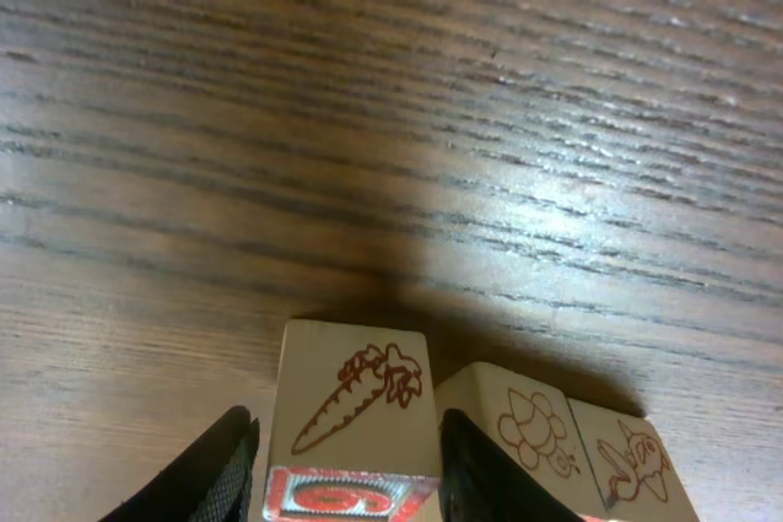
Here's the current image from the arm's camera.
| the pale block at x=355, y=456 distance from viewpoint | 8.0cm. |
